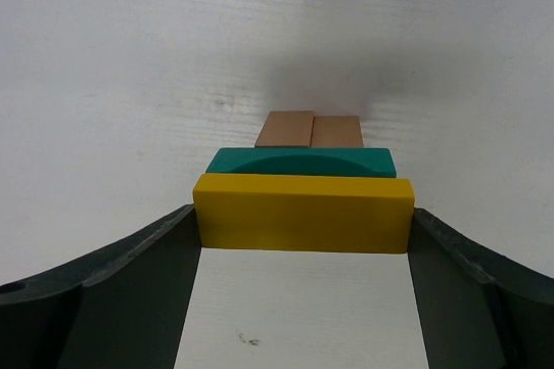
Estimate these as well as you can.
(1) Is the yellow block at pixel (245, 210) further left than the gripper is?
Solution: Yes.
